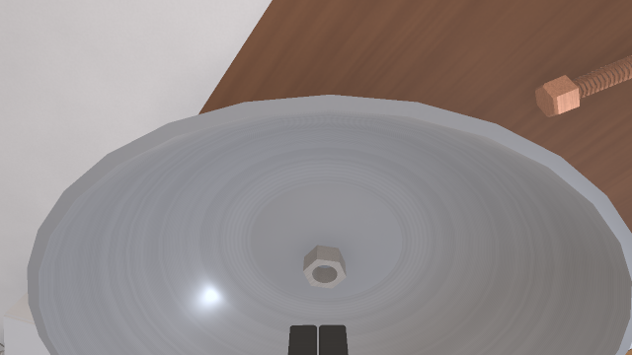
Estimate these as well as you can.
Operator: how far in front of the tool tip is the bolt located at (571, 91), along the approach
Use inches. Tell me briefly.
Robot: 1.4 inches more.
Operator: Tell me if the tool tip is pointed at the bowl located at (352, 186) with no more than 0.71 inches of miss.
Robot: No
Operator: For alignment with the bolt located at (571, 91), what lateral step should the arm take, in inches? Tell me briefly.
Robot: 3.5 inches to the right to line up with the bolt located at (571, 91).
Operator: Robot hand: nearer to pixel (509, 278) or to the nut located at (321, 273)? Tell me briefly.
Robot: It's the nut located at (321, 273).
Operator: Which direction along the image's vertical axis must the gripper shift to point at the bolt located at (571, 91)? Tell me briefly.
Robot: Direction: up.
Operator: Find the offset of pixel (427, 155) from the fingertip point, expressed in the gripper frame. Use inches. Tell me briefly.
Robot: 1.5 inches to the right, 2.6 inches up and 1.0 inches forward to get there.
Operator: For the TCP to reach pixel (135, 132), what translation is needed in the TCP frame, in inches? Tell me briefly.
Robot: That's 3.2 inches to the left, 2.4 inches up and 2.1 inches forward.
